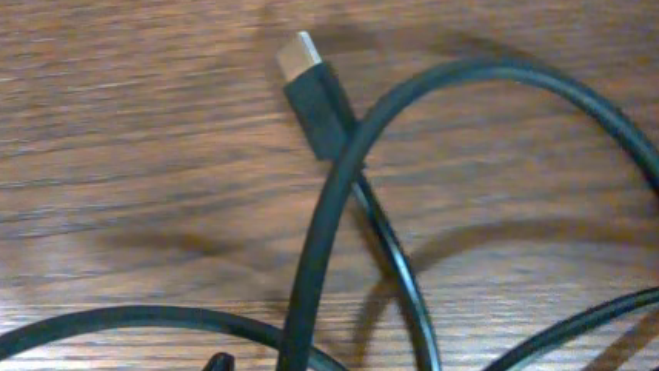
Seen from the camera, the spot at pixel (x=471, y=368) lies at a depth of 11 cm.
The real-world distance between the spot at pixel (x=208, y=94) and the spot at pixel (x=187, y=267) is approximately 4 cm.
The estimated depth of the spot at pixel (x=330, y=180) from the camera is 10 cm.
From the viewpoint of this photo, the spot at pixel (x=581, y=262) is 11 cm away.
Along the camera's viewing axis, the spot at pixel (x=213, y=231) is 10 cm out.
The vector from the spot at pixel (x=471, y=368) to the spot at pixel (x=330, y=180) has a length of 5 cm.
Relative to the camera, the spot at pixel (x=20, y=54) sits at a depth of 10 cm.
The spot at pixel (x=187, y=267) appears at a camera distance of 10 cm.
